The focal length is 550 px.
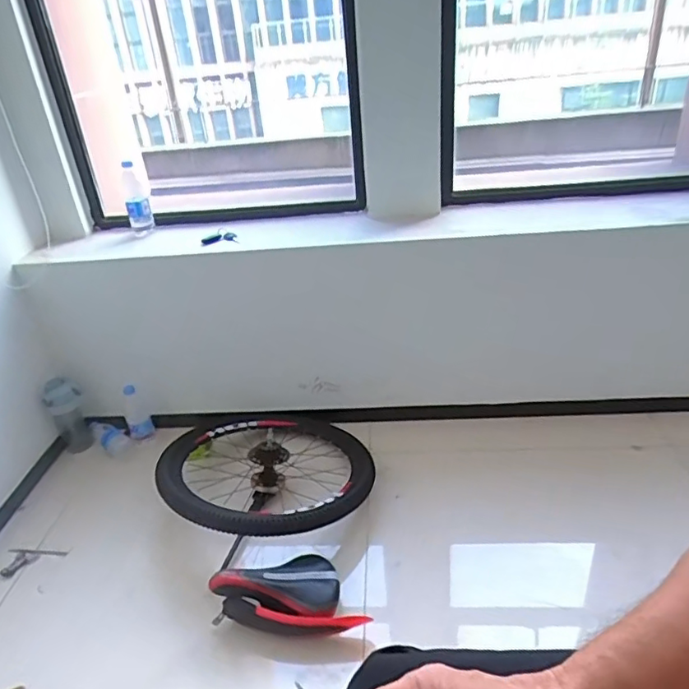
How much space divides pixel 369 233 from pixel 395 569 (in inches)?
68.52

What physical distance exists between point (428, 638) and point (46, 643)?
1924 mm

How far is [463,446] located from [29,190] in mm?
1321

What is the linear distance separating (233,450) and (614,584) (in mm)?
1795

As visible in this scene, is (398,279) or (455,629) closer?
(398,279)

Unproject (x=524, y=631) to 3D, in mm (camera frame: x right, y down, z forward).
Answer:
(834, 1333, 2551)

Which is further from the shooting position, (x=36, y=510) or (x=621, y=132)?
(x=621, y=132)

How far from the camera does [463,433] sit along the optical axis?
1.557 m

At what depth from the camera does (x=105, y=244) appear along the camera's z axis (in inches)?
58.23

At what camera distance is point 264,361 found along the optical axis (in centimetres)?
155.7

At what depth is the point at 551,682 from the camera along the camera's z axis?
0.312 meters

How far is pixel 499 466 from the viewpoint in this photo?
1.526 m

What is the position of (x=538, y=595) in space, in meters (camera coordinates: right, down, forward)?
(0.883, 1.141, 2.498)

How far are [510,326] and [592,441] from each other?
38.7cm

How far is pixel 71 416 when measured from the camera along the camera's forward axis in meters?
1.573

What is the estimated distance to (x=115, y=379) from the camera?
4.995 feet

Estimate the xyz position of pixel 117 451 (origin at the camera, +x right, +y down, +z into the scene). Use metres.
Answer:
(-0.628, 0.297, 1.524)

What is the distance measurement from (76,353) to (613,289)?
1420 mm

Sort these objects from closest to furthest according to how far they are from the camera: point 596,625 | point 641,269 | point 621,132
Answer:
1. point 641,269
2. point 621,132
3. point 596,625

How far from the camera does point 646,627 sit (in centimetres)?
32.5

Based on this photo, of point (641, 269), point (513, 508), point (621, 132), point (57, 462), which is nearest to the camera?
point (641, 269)

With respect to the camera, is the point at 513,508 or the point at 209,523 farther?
the point at 513,508

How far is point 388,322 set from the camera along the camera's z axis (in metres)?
1.531
